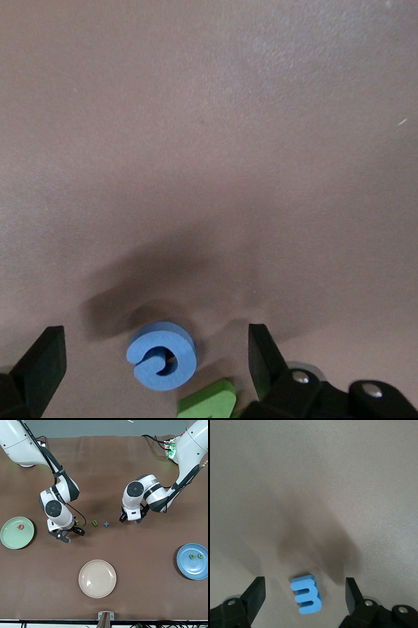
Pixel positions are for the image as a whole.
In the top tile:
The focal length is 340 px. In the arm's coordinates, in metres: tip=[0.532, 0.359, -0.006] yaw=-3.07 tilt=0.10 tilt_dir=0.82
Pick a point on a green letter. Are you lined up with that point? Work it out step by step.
Green letter: pixel (210, 403)
Where the gripper would land: (156, 333)
Error right in the picture ≈ 0.027 m
Error up in the picture ≈ -0.031 m
Picture right, in the arm's axes = (cos(yaw), sin(yaw)) = (cos(-3.07), sin(-3.07)) = (-0.997, -0.072)
Picture up, in the arm's axes = (-sin(yaw), cos(yaw)) = (0.072, -0.997)
Move = error right * picture right + error up * picture up = 0.027 * (-0.997, -0.072) + (-0.031) * (0.072, -0.997) = (-0.029, 0.029) m
Goal = tip + move = (0.532, 0.359) + (-0.029, 0.029) = (0.503, 0.388) m
Distance to move = sqrt((-0.029)^2 + 0.029^2) = 0.041 m
Lined up (within 0.02 m)? 0.041 >= 0.02, so no
